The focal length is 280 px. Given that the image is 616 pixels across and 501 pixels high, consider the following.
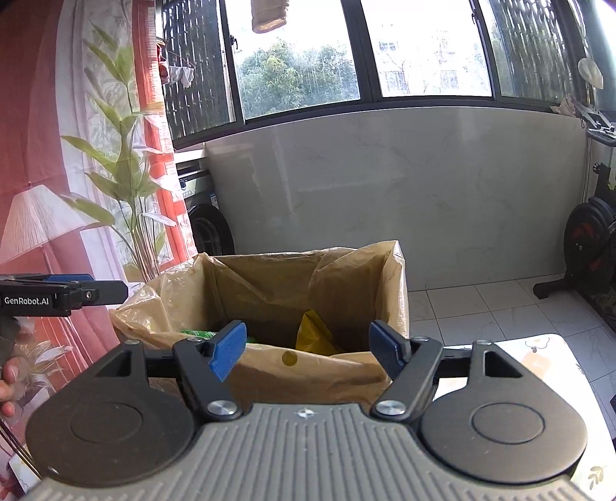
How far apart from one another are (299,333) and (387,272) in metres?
0.143

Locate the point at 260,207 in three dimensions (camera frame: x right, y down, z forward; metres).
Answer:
(-0.244, -0.251, 1.519)

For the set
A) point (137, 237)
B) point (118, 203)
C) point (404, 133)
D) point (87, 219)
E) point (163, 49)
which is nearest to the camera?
point (87, 219)

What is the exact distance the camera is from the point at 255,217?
154.4 cm

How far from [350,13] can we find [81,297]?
1706 millimetres

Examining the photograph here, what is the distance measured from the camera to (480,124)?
113.3 cm

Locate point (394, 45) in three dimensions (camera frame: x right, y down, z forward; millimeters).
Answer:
(474, -1110, 1179)

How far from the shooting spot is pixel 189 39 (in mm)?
1347

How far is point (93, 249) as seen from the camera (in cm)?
53.6

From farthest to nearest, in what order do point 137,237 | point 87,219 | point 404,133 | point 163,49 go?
point 163,49, point 404,133, point 137,237, point 87,219

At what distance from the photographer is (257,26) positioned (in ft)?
3.033

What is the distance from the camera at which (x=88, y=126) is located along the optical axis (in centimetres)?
48.7

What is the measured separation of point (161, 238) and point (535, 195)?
5.723ft

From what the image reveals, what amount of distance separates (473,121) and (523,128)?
31.4cm

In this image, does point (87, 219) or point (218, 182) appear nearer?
point (87, 219)

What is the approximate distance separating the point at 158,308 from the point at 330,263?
0.225 m

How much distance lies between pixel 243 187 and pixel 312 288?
1.249 meters

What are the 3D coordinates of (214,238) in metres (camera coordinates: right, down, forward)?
(-0.460, -0.080, 1.401)

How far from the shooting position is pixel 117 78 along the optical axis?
0.542 meters

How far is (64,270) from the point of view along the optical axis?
1.497ft

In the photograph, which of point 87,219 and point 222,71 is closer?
point 87,219

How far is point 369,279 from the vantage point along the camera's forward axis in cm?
34.2

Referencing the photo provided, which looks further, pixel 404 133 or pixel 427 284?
pixel 427 284
